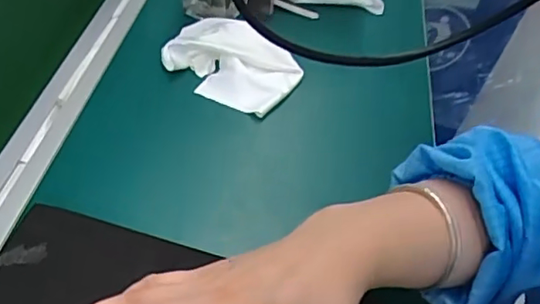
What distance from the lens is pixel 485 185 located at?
34.6 centimetres

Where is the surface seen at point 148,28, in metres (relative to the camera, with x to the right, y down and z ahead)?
(-0.122, -0.124, 0.567)

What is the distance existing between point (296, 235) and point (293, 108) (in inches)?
7.39

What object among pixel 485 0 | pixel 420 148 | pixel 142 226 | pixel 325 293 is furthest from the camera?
pixel 485 0

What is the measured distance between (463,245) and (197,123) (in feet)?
0.776

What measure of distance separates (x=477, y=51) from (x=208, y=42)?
866 mm

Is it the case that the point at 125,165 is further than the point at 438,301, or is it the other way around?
the point at 125,165

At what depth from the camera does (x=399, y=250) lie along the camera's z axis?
34.0 centimetres

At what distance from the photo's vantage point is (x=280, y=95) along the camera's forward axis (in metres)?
0.501

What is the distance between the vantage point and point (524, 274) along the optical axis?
13.80 inches

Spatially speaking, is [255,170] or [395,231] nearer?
[395,231]

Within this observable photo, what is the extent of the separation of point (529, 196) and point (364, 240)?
4.23 inches

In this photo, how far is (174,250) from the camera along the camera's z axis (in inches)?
14.99

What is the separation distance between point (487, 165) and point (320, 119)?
19.0 cm

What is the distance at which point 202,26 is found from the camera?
554 millimetres

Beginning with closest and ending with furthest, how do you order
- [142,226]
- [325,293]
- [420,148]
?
[325,293]
[420,148]
[142,226]

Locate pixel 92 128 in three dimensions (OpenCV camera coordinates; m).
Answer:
(-0.150, -0.020, 0.474)

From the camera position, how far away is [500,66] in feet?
4.158

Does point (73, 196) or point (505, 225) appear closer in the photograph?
point (505, 225)

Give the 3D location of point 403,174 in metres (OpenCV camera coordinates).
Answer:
(0.094, 0.016, 0.414)

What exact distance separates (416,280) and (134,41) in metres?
0.357

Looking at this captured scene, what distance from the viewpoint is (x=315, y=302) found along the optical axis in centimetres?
30.4

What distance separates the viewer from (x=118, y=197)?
447 millimetres
